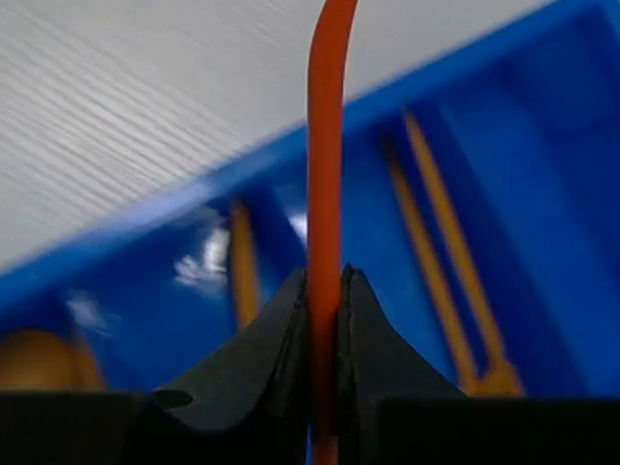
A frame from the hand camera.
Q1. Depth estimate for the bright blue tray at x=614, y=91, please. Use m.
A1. 0.283

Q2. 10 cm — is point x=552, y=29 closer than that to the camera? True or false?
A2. False

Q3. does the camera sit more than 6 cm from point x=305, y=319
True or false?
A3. True

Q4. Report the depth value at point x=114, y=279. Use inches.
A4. 11.0

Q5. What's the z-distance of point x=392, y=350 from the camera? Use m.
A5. 0.094

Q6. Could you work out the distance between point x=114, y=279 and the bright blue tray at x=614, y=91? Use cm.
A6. 24.1

